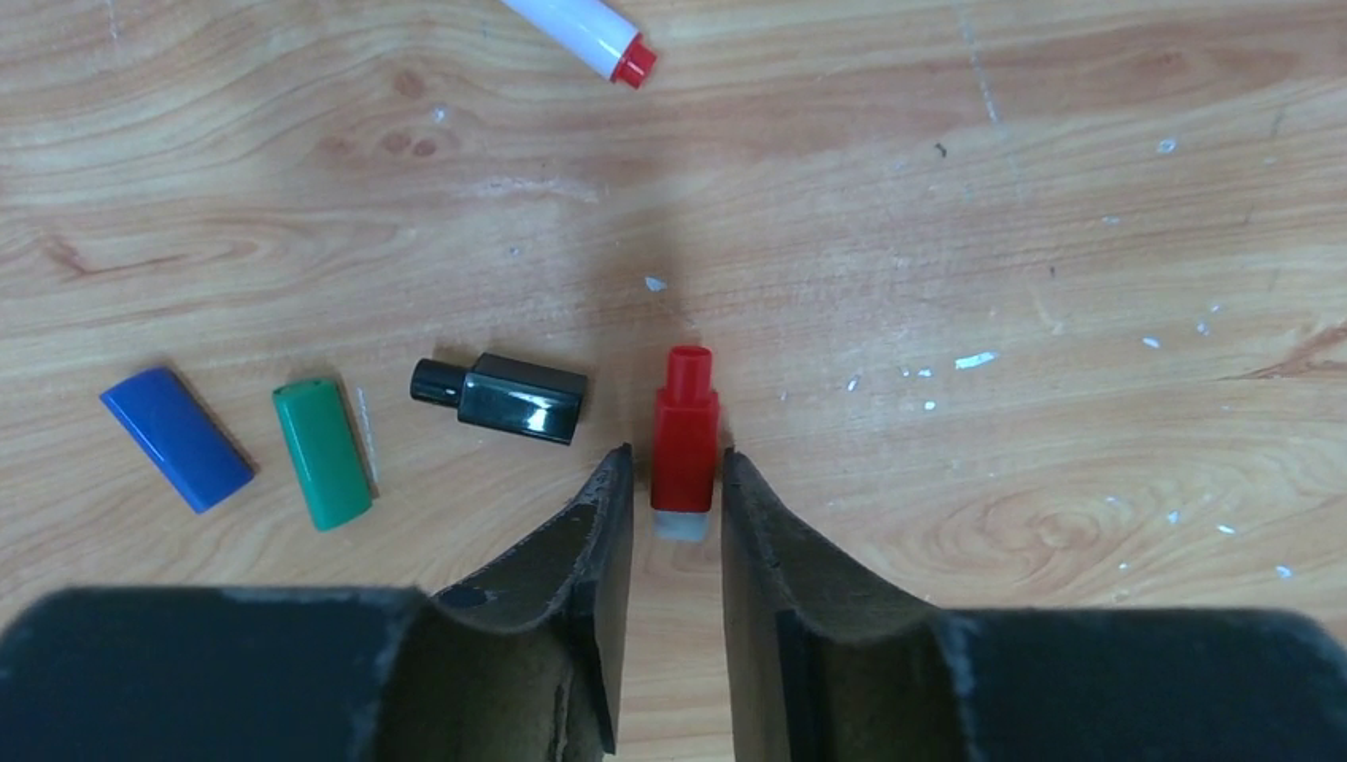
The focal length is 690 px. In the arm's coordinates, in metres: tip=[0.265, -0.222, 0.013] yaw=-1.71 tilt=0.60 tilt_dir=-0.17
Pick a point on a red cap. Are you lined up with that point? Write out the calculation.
Red cap: at (685, 400)
Spot straight below the gripper: (679, 467)
Error right in the image ≈ 0.002 m
Error up in the image ≈ 0.017 m
Image right, in the arm's axes = (cos(yaw), sin(yaw)) = (cos(-1.71), sin(-1.71)) = (-0.139, -0.990)
Image up, in the arm's axes = (-sin(yaw), cos(yaw)) = (0.990, -0.139)
Move = error right × image right + error up × image up = 0.002 × (-0.139, -0.990) + 0.017 × (0.990, -0.139) = (0.017, -0.004) m
New position = tip + move = (0.265, -0.222) + (0.017, -0.004) = (0.282, -0.226) m
Length of the move = √(0.017² + (-0.004)²) = 0.017 m
Lined up (within 0.02 m)? 0.017 < 0.02, so yes
